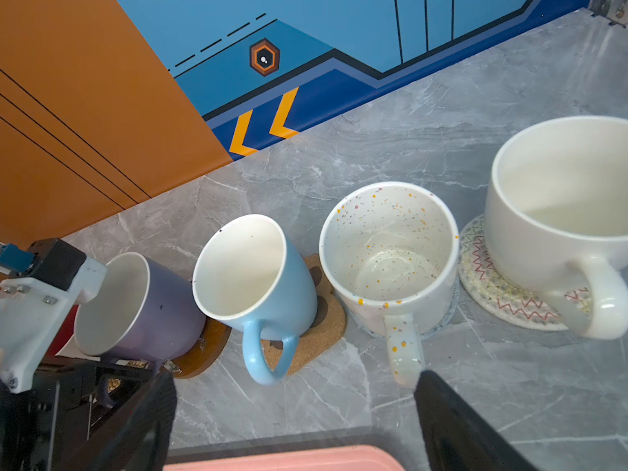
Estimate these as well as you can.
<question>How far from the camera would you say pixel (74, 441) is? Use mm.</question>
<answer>166 mm</answer>
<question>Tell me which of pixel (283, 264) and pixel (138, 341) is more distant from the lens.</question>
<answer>pixel (138, 341)</answer>
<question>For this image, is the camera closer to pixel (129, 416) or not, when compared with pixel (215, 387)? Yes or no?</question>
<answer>yes</answer>
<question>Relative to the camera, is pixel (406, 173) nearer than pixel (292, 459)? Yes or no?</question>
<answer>no</answer>
